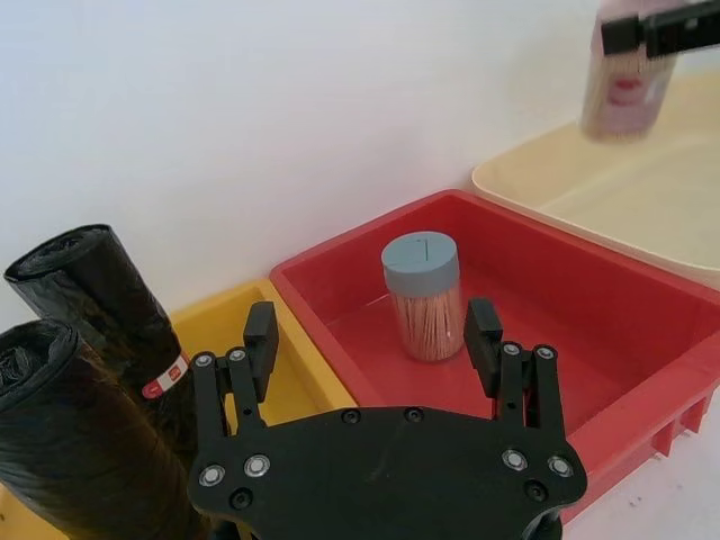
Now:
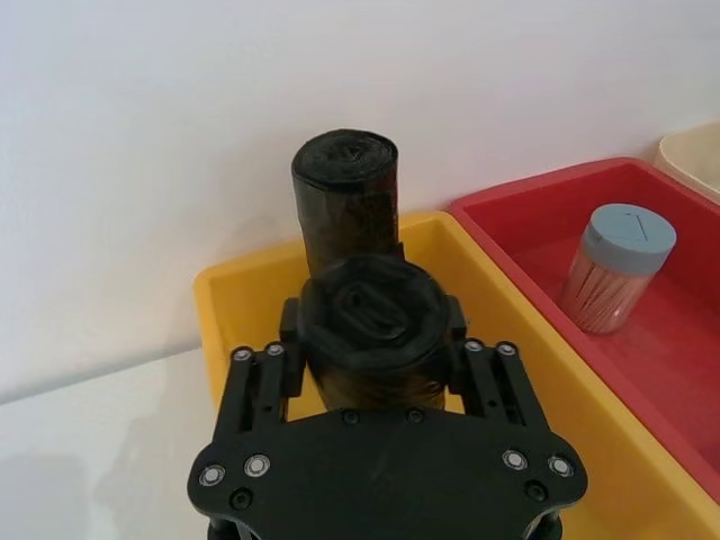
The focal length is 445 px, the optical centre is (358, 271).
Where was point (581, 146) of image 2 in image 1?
[391, 191]
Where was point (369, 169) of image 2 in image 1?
[70, 256]
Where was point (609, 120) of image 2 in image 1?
[408, 163]
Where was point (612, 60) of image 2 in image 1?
[380, 113]
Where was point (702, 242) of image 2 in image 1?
[519, 250]
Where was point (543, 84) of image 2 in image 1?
[317, 147]
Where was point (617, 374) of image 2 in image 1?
[373, 394]
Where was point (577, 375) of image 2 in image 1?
[335, 404]
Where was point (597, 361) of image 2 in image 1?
[359, 386]
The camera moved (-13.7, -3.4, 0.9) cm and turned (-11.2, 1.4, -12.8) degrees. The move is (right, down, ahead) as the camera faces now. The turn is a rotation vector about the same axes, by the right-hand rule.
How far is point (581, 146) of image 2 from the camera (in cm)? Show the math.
In image 1: (391, 191)
Lens distortion: small
With the camera's turn undone = (391, 191) rotated by (11.2, -1.4, 12.8) degrees = (409, 107)
Disparity in x = 409 - 581 = -172 px
Pixels from centre = 409 - 358 = 51 px
Depth = (focal length * move right - pixels from centre * move ahead) / disparity = (445 * (-13.7) - 51 * 0.9) / (-172) = (-6096.5 - 45.9) / (-172) = -6142.4 / (-172) = 35.7 cm
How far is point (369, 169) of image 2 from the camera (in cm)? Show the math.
In image 1: (70, 256)
Lens distortion: small
With the camera's turn undone = (70, 256) rotated by (11.2, -1.4, 12.8) degrees = (63, 97)
Disparity in x = 63 - 369 = -306 px
Pixels from centre = 63 - 358 = -295 px
Depth = (focal length * move right - pixels from centre * move ahead) / disparity = (445 * (-13.7) - (-295) * 0.9) / (-306) = (-6096.5 - (-265.5)) / (-306) = -5831 / (-306) = 19.1 cm
